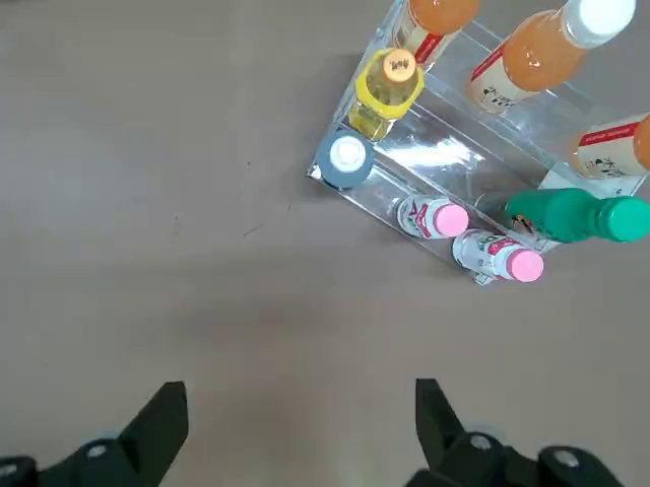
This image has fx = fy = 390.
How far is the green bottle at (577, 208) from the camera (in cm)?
45.1
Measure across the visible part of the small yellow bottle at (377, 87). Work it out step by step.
Real span ≈ 5.7 cm
Edge pixels: (360, 75), (407, 108)
Span in pixels = √((407 - 360)² + (108 - 75)²) = 57 px
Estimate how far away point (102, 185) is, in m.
0.656
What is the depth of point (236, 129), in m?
0.645
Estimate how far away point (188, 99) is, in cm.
64.0
